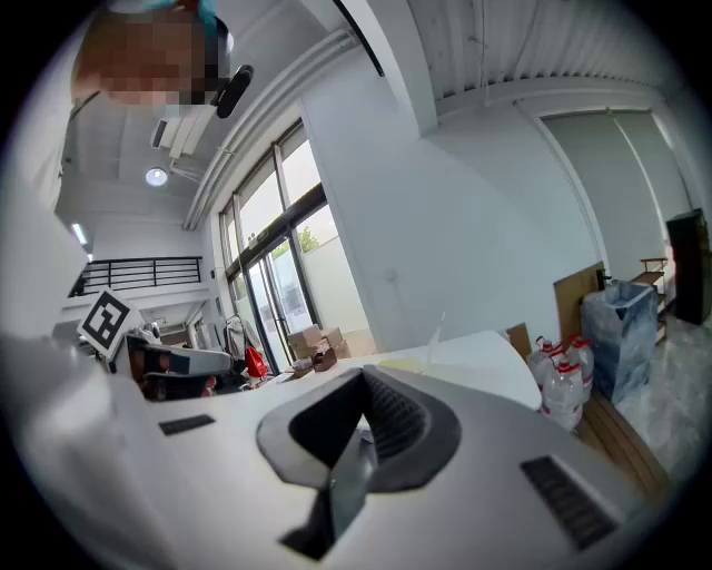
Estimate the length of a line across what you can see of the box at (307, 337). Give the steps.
Actual size: about 31.2 cm
Edge pixels: (290, 345), (319, 333)
Size in the image = sqrt((319 - 290)^2 + (345 - 333)^2) = 31 px
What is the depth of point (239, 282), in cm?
333.8
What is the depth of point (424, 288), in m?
1.415
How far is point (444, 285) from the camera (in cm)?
134.0
